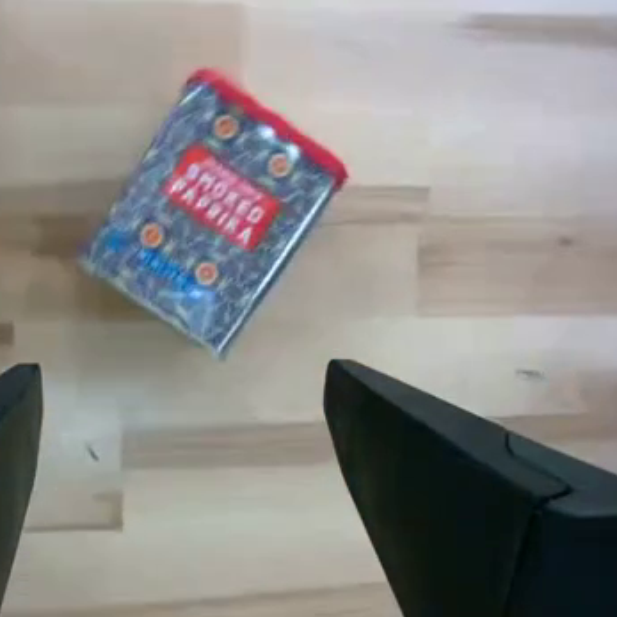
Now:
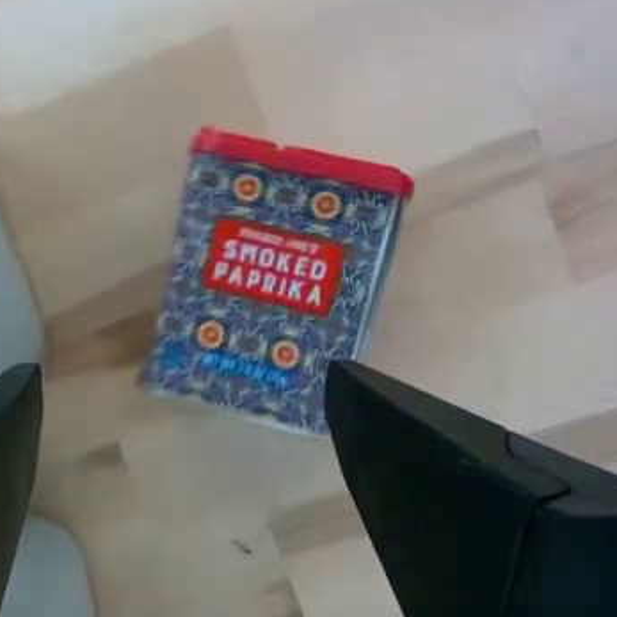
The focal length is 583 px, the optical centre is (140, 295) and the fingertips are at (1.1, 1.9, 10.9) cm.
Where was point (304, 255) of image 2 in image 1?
[249, 199]
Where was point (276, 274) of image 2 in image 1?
[222, 206]
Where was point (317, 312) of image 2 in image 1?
[243, 248]
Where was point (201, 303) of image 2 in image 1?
[153, 207]
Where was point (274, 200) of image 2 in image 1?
[242, 145]
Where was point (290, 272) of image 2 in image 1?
[233, 209]
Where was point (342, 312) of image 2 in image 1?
[262, 254]
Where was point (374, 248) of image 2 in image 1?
[303, 213]
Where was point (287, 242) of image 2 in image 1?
[239, 183]
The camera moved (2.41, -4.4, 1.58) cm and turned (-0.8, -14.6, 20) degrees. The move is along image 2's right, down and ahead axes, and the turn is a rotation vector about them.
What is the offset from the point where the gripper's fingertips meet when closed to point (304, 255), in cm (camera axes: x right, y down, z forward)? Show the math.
Same point in image 1: (249, 199)
Lens distortion: small
With the camera's turn undone = (249, 199) rotated by (0.8, 14.6, -20) degrees = (366, 122)
Parallax in y = 122 − 255 = -133 px
Pixels from centre = 122 − 295 = -173 px
Depth = (focal length × move down − pixels from centre × move ahead) / parallax = (583 × (-4.4) − (-173) × 1.58) / (-133) = (-2565.2 − (-273.34)) / (-133) = -2291.86 / (-133) = 17.2 cm
Right of the camera = (x − centre x) × depth / focal length = (304 − 140) × 17.2 / 583 = 4.8 cm
Down from the camera = (y − centre y) × depth / focal length = (255 − 295) × 17.2 / 583 = -1.2 cm
Offset = (right, down, depth) − fingertips = (4.8, -1.2, 17.2) − (1.1, 1.9, 10.9) = (3.7, -3.1, 6.3) cm
If I closed now, would that point be between the fingertips? no
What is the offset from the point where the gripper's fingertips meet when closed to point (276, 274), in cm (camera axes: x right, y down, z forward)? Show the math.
Same point in image 1: (222, 206)
Lens distortion: small
With the camera's turn undone = (222, 206) rotated by (0.8, 14.6, -20) degrees = (339, 141)
Parallax in y = 141 − 274 = -133 px
Pixels from centre = 141 − 295 = -154 px
Depth = (focal length × move down − pixels from centre × move ahead) / parallax = (583 × (-4.4) − (-154) × 1.58) / (-133) = (-2565.2 − (-243.32)) / (-133) = -2321.88 / (-133) = 17.5 cm
Right of the camera = (x − centre x) × depth / focal length = (276 − 140) × 17.5 / 583 = 4.1 cm
Down from the camera = (y − centre y) × depth / focal length = (274 − 295) × 17.5 / 583 = -0.6 cm
Offset = (right, down, depth) − fingertips = (4.1, -0.6, 17.5) − (1.1, 1.9, 10.9) = (3.0, -2.5, 6.6) cm
If I closed now, would that point be between the fingertips? no
